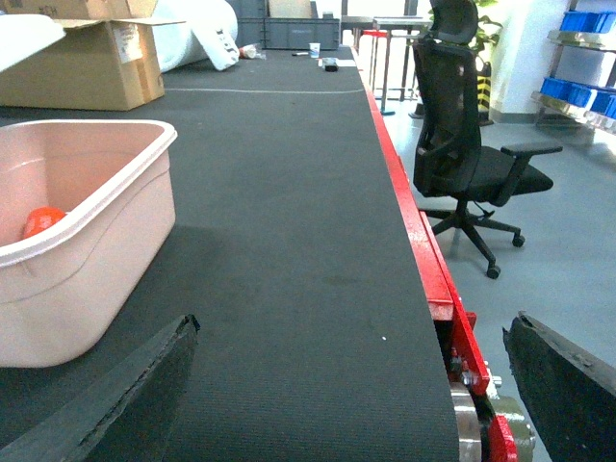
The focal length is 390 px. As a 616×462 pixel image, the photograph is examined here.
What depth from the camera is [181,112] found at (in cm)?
117.9

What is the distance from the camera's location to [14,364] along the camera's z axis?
1.085 ft

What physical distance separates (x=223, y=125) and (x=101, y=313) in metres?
0.79

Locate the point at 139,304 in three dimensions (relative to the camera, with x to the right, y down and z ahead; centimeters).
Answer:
(-19.3, 7.3, 42.6)

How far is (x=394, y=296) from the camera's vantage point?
44.0 cm

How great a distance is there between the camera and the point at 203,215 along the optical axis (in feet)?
2.00

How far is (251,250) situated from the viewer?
20.52 inches

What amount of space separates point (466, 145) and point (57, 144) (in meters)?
1.44

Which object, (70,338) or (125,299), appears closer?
(70,338)

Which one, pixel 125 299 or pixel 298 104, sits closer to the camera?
pixel 125 299

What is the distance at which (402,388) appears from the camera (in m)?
0.34

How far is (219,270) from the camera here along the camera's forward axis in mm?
481

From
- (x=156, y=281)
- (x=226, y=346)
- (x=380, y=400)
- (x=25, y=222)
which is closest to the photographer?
(x=380, y=400)

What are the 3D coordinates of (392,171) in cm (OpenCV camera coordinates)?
(16.0, -13.6, 77.9)

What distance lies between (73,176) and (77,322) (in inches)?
11.77

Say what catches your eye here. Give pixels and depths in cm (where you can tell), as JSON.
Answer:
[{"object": "brown cardboard box", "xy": [83, 63]}, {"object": "capacitor", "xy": [42, 219], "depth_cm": 48.6}, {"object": "black office chair", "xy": [472, 144], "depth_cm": 154.6}]

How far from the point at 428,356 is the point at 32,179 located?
0.56m

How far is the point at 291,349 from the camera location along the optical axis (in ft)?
1.23
